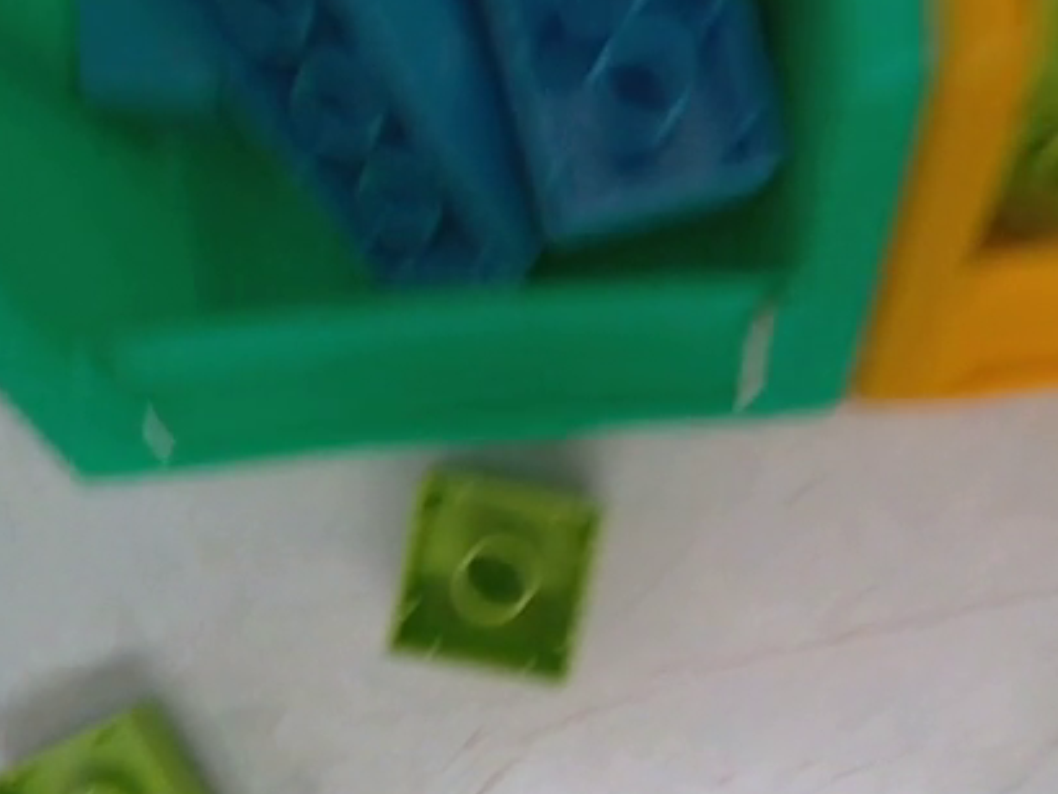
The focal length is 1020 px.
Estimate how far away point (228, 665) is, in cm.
19.1
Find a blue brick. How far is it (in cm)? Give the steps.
Position in the image: (619, 3)
Edges: (505, 77), (757, 9)
Size in pixels = √((757 − 505)² + (77 − 9)²) = 261 px
Physical size ≈ 3.6 cm
Distance = focal length × physical size ÷ size in pixels = 1020 × 3.6 ÷ 261 = 14.1 cm
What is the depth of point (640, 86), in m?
0.139
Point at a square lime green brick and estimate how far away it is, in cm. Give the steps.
Position in the image: (497, 572)
Edges: (480, 664), (514, 484)
Size in pixels = √((514 − 480)² + (664 − 484)²) = 183 px
Physical size ≈ 3.2 cm
Distance = focal length × physical size ÷ size in pixels = 1020 × 3.2 ÷ 183 = 17.8 cm
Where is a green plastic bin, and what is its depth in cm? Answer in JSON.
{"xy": [140, 278], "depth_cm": 16.0}
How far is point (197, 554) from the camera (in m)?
0.188
